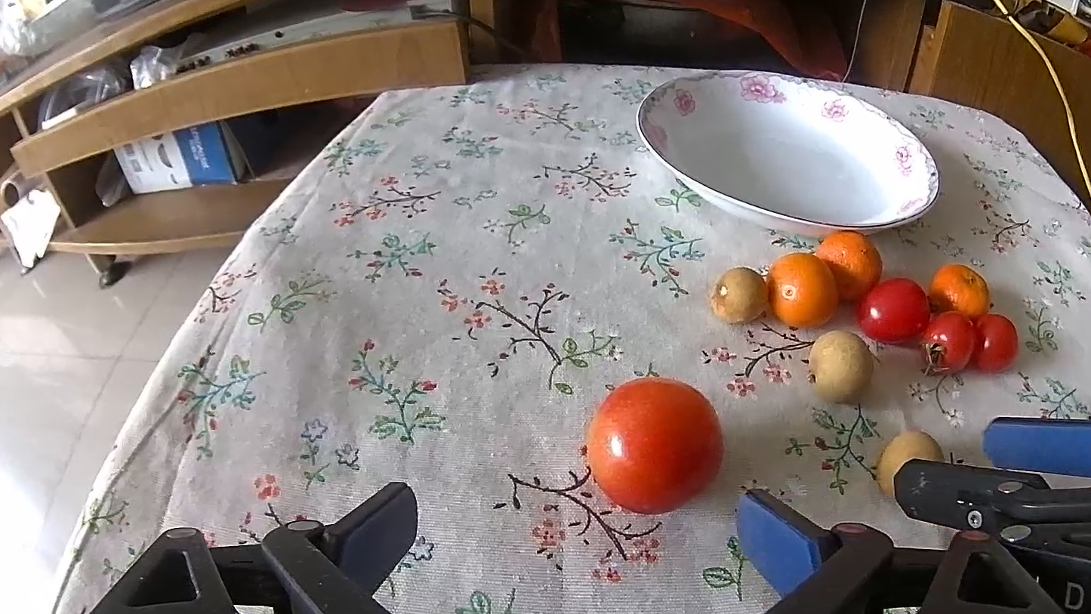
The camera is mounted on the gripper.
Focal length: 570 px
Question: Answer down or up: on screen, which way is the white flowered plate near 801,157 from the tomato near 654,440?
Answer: up

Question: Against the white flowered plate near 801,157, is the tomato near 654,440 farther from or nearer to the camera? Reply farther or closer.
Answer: closer

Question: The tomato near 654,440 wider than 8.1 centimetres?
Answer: nope

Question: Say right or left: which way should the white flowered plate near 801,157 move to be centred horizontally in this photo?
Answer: left

